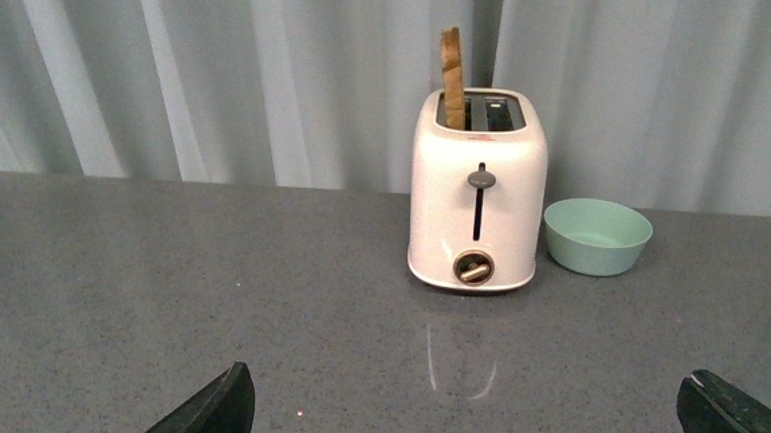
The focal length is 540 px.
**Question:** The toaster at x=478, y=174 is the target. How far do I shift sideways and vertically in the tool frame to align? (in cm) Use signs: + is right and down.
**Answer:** [4.7, 8.9]

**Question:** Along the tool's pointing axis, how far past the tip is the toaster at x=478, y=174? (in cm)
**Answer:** 36.5

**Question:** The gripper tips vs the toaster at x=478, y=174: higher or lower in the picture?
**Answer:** lower

